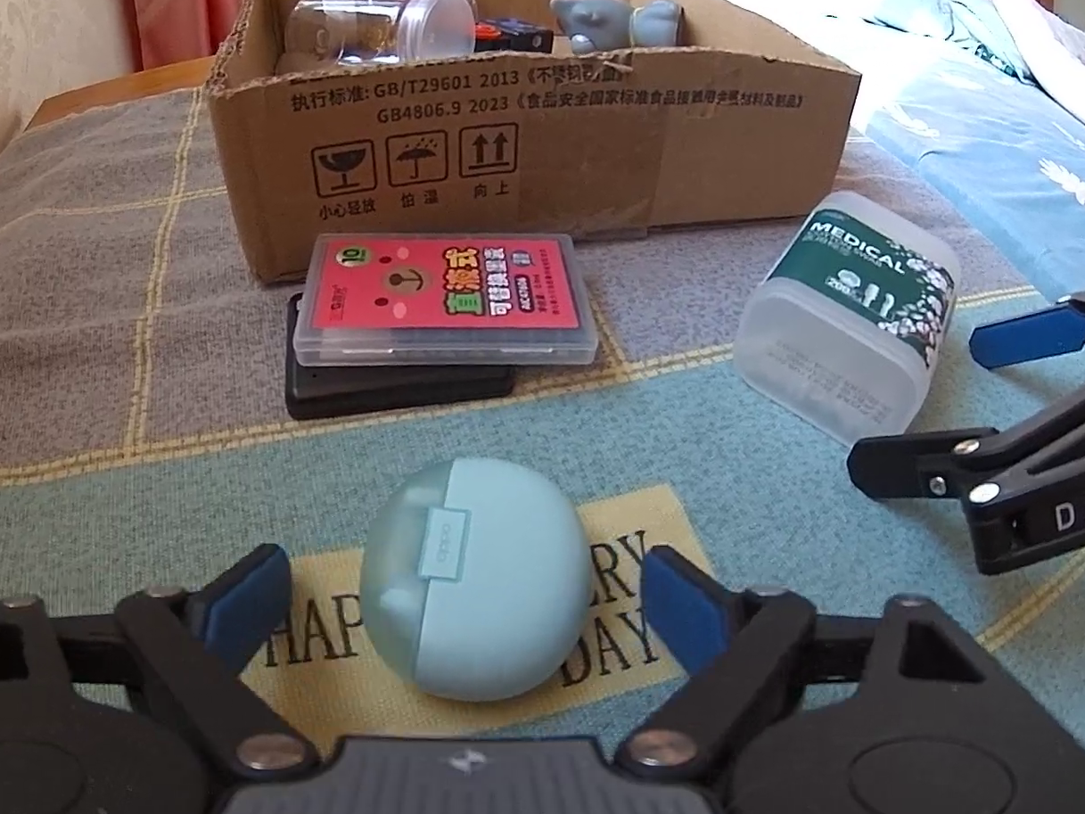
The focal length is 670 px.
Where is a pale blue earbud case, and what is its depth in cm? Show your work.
Pixel: (474, 574)
Endpoints: (360, 579), (591, 579)
Apparent span = 591 − 360 = 231 px
True span ≈ 5.0 cm
Distance from the camera = focal length × true span ÷ apparent span = 670 × 5.0 ÷ 231 = 14.5 cm
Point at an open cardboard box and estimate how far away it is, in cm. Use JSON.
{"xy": [564, 158], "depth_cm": 22.1}
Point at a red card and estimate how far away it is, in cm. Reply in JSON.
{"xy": [442, 300], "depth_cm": 19.7}
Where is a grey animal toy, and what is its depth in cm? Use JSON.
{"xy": [607, 24], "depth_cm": 32.7}
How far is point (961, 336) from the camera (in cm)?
22.5
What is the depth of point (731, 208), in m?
0.254
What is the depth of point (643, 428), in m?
0.192
